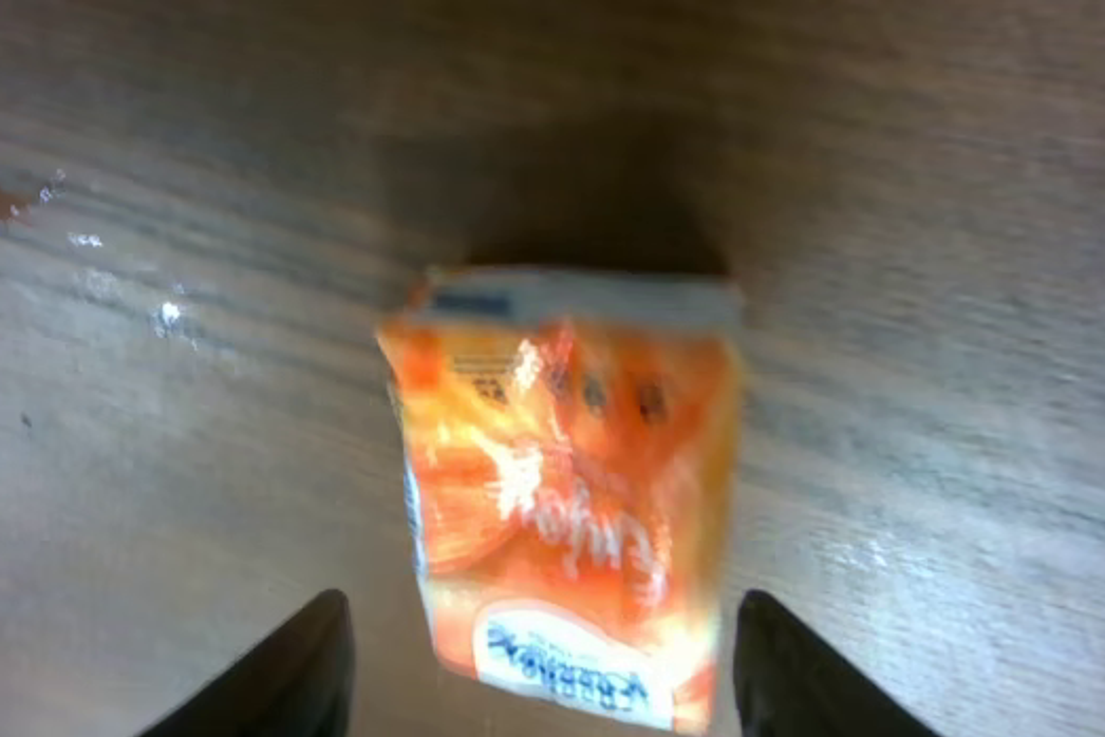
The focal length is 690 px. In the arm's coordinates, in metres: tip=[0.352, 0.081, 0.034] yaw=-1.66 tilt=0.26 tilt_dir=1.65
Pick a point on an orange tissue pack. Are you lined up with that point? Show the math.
Orange tissue pack: at (569, 368)
Going straight down, the gripper lands at: (544, 592)
Offset right in the image ≈ 0.003 m
Offset up in the image ≈ 0.036 m
Image right, in the arm's axes = (cos(yaw), sin(yaw)) = (cos(-1.66), sin(-1.66)) = (-0.089, -0.996)
Image up, in the arm's axes = (-sin(yaw), cos(yaw)) = (0.996, -0.089)
Move = offset right * image right + offset up * image up = 0.003 * (-0.089, -0.996) + 0.036 * (0.996, -0.089) = (0.036, -0.006) m
Target = tip + move = (0.352, 0.081) + (0.036, -0.006) = (0.388, 0.075) m
Length of the move = sqrt(0.036^2 + (-0.006)^2) = 0.036 m
Lined up (within 0.02 m)? 0.036 >= 0.02, so no
